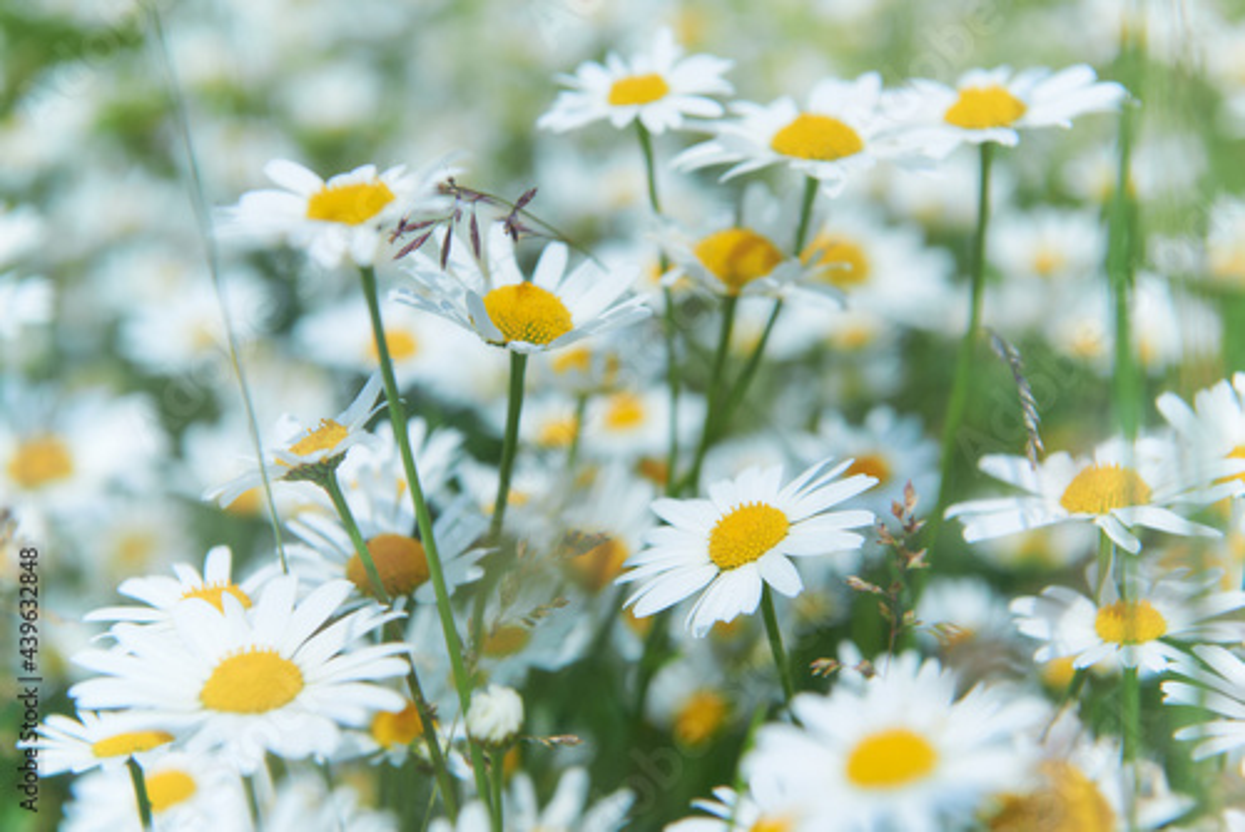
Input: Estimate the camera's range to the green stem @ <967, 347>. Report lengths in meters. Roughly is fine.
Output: 0.38 meters
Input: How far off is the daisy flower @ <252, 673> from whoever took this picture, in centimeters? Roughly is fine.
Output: 30 centimeters
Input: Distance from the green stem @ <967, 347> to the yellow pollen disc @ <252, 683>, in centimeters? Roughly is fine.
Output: 16 centimeters
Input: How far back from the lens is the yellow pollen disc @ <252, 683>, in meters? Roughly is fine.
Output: 0.30 meters
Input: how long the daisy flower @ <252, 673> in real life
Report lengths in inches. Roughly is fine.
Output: 2 inches
